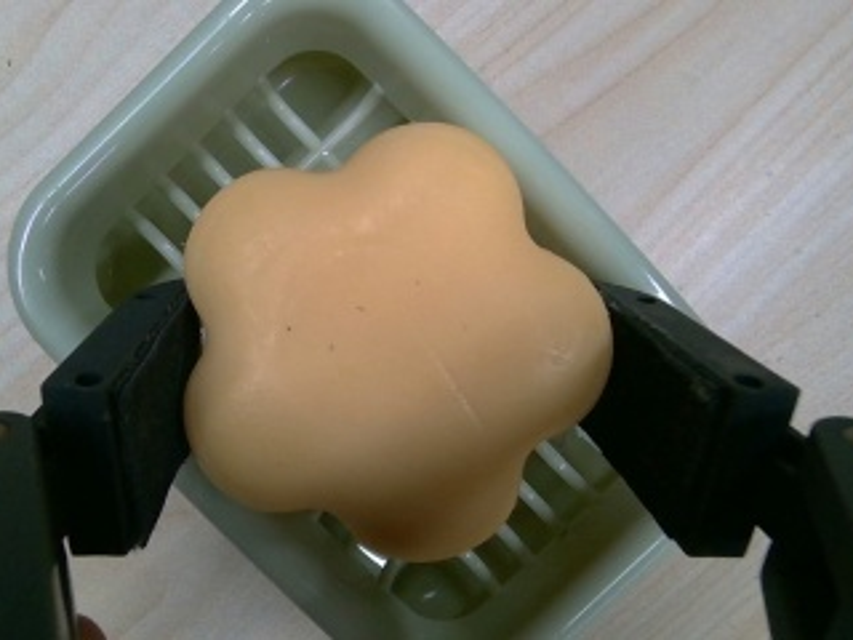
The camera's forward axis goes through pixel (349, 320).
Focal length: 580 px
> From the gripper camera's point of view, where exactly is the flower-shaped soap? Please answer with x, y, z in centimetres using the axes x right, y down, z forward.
(0.8, 0.2, 7.7)
